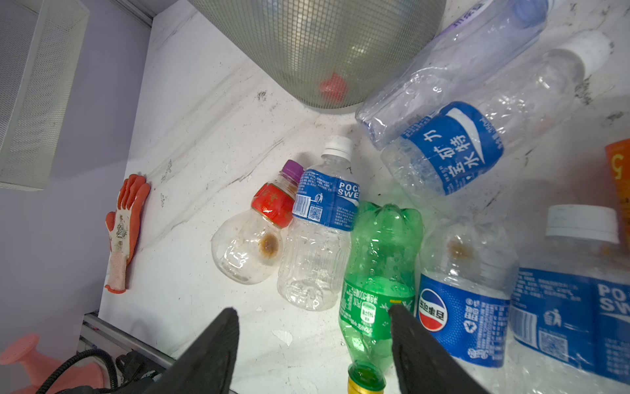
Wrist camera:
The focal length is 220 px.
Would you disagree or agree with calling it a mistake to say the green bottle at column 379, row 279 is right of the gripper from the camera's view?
disagree
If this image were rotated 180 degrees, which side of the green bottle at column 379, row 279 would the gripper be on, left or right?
right
